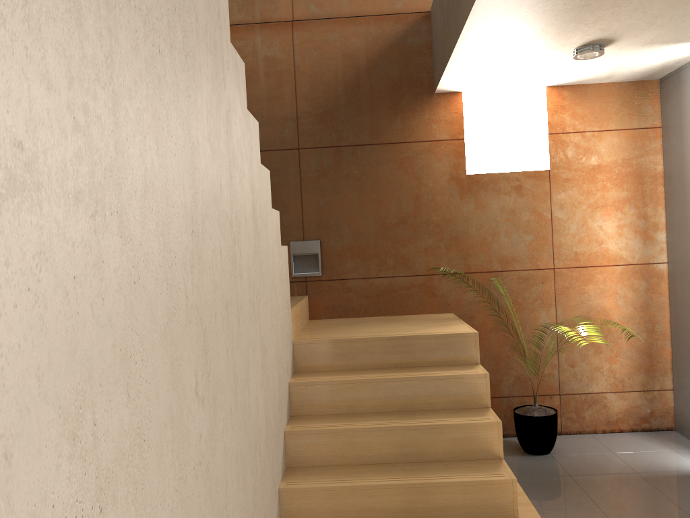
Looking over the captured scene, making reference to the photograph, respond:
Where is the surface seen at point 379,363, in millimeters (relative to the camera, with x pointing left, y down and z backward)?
(-196, 589, -3379)

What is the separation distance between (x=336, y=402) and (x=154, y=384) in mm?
2021

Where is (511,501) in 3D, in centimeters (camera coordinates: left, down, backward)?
(-73, 106, -262)

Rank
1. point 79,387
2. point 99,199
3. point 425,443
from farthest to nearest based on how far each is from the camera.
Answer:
1. point 425,443
2. point 99,199
3. point 79,387

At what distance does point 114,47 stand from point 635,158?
408cm

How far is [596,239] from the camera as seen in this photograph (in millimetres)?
4311

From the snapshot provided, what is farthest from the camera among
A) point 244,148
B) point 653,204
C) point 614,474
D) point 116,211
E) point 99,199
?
point 653,204

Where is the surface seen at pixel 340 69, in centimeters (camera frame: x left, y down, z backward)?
(3, -138, -435)

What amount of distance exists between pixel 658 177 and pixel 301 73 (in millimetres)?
2682

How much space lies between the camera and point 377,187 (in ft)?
14.3

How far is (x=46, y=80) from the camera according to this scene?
33.5 inches

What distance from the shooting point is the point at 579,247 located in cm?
432

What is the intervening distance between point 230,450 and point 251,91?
124 inches

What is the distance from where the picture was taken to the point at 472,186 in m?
4.34

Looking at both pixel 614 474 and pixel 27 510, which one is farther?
pixel 614 474

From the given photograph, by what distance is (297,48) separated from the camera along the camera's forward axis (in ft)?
14.3

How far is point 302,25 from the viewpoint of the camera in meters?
4.36

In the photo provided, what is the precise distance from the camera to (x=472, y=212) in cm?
434

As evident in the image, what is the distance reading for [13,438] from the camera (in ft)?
2.40

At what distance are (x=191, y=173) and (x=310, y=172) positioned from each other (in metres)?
2.86

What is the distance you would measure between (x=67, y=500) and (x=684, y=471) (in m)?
3.77

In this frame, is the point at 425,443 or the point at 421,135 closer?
the point at 425,443

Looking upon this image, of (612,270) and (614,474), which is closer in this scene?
(614,474)
